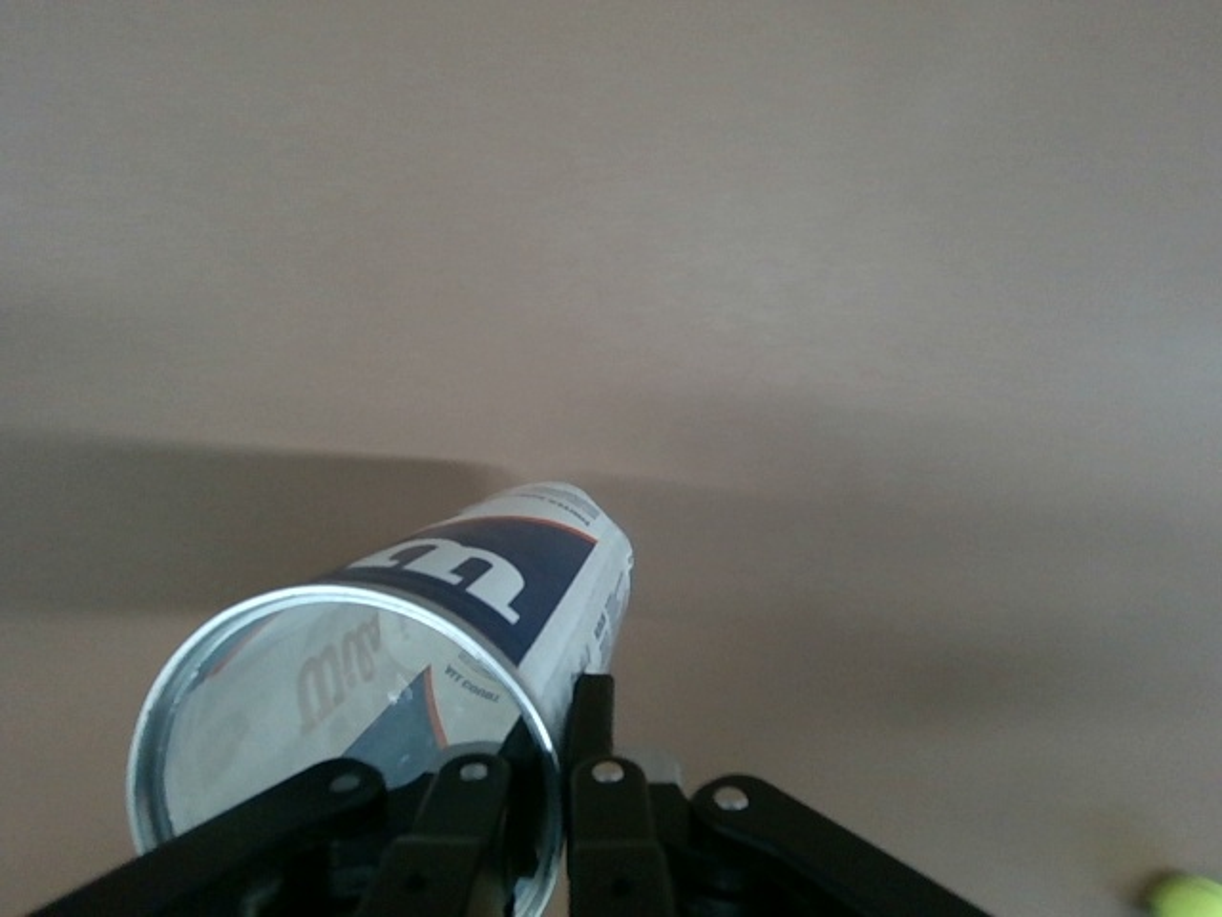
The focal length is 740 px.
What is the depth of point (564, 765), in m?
0.128
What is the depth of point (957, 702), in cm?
48.5
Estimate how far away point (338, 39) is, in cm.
31.0
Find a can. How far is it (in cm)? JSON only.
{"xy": [405, 660], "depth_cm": 18.8}
